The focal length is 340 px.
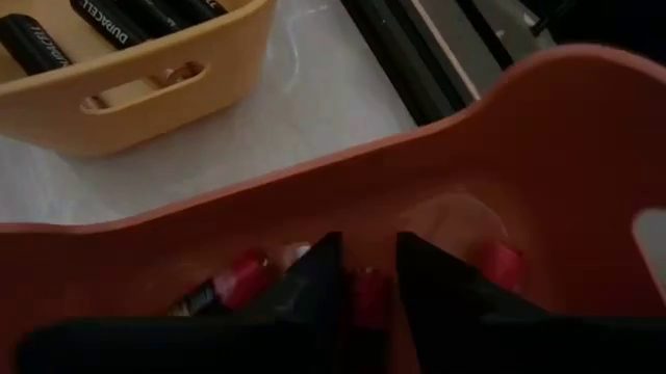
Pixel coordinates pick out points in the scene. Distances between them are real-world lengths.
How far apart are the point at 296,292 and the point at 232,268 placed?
0.168ft

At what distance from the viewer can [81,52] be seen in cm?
12.8

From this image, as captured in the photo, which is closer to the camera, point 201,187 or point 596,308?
point 596,308

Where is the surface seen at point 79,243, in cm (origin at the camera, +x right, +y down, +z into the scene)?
(-6.7, 1.4, 8.7)

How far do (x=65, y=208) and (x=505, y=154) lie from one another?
0.15 metres

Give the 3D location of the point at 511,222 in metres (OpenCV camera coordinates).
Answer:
(0.058, 0.011, 0.110)

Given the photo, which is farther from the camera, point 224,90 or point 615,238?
point 224,90

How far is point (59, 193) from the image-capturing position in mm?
117

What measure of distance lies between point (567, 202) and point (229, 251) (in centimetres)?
10.5

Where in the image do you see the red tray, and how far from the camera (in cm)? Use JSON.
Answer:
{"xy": [541, 165], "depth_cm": 9.5}

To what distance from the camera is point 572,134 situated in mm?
81

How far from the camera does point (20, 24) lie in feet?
0.39

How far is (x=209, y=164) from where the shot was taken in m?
0.13

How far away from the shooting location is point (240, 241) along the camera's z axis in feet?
0.37

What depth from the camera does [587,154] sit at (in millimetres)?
84

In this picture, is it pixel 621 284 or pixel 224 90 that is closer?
pixel 621 284

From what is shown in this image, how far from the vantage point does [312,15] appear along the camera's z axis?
157 mm

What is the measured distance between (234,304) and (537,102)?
0.328ft

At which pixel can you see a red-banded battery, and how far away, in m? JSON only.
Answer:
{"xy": [366, 296], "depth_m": 0.108}
